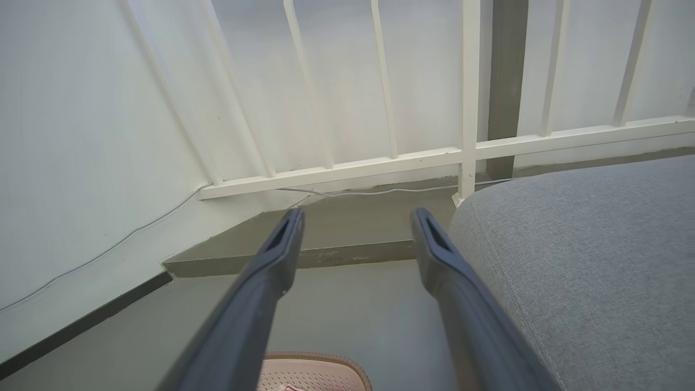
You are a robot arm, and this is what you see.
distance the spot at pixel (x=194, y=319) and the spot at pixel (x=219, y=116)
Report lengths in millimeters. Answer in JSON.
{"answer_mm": 626}
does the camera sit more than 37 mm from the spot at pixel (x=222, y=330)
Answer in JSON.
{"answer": true}
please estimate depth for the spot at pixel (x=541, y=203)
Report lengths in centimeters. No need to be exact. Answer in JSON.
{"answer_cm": 35}
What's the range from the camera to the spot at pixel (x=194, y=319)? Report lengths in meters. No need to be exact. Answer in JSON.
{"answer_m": 0.75}
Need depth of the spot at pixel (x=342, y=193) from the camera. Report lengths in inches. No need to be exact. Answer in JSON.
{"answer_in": 41}
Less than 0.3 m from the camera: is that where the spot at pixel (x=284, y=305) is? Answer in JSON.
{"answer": false}
